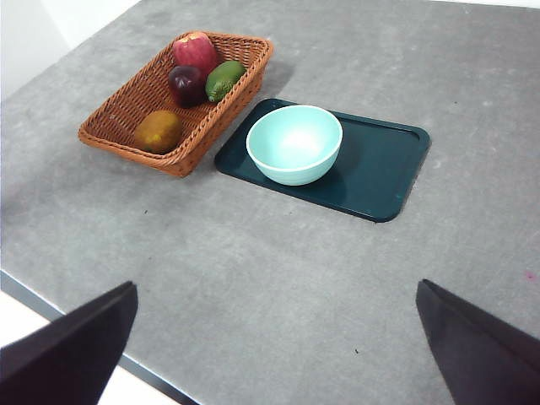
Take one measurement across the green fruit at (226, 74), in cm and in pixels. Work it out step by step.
True span ≈ 7.3 cm
Edge pixels: (207, 94), (239, 62)
Span in the image = √((239 - 207)² + (94 - 62)²) = 45 px
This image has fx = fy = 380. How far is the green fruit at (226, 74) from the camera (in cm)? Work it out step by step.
Distance from the camera = focal length · true span / span in the image = 380 · 7.3 / 45 = 61.6 cm
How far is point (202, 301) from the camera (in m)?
0.416
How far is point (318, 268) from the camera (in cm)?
41.9
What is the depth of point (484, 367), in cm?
8.8
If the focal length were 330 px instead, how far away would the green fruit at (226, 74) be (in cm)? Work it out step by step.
Distance from the camera = focal length · true span / span in the image = 330 · 7.3 / 45 = 53.5 cm
